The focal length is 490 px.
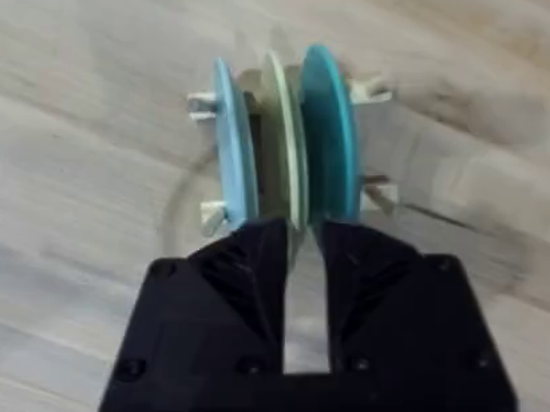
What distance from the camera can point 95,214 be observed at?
1.090 ft

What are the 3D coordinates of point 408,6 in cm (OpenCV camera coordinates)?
(8.5, -12.7, 30.3)

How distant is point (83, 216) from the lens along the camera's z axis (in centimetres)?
33.2

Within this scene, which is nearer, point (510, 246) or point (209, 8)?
point (209, 8)

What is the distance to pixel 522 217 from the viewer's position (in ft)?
1.085

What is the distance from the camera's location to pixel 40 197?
330mm

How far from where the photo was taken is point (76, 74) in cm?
31.5

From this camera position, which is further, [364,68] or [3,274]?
[3,274]

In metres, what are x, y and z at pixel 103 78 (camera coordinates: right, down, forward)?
(-0.108, -0.081, 0.315)

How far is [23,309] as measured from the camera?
1.131 feet

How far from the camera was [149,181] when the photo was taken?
32.8 centimetres

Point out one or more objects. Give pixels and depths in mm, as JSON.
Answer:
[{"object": "rack", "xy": [202, 102], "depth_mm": 297}]

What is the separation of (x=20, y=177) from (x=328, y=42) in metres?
0.218

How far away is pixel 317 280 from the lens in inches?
13.09

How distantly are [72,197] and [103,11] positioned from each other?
0.120 m

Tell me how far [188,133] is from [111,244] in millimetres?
91

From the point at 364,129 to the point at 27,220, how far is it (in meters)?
0.231
